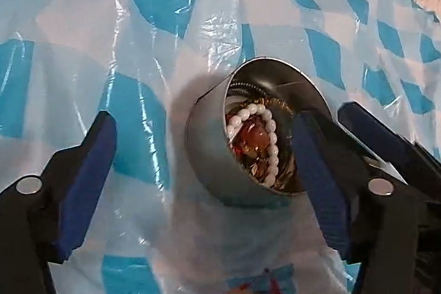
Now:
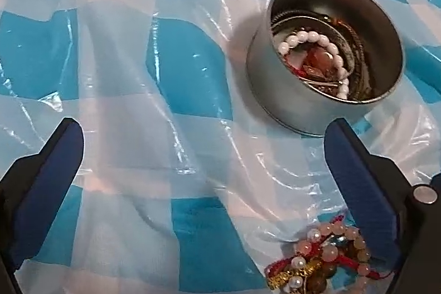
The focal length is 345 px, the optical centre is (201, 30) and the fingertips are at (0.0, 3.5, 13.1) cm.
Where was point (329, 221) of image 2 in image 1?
[239, 287]
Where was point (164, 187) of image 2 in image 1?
[99, 243]
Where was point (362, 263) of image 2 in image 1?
out of view
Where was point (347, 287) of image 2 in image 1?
out of view
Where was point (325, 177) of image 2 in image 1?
[239, 247]
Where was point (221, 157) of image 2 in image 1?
[153, 219]
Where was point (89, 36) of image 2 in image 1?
[42, 75]
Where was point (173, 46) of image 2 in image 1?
[124, 105]
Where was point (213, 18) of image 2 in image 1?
[164, 75]
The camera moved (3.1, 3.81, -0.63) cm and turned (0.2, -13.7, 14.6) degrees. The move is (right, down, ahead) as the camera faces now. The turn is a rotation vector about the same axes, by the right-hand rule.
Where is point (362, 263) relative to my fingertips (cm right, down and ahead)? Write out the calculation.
Match in image 1: out of view, so can't triangulate
Depth by eye: about 14.3 cm
Right of the camera: about 8.9 cm
Down from the camera: about 12.9 cm
Offset = (right, down, depth) - fingertips = (8.9, 12.9, 14.3) - (0.0, 3.5, 13.1) = (8.9, 9.4, 1.2) cm
Between the fingers? no
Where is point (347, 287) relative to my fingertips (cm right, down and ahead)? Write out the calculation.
Match in image 1: out of view, so can't triangulate
Depth by eye: about 13.5 cm
Right of the camera: about 7.9 cm
Down from the camera: about 13.9 cm
Offset = (right, down, depth) - fingertips = (7.9, 13.9, 13.5) - (0.0, 3.5, 13.1) = (7.9, 10.4, 0.4) cm
Between the fingers? no
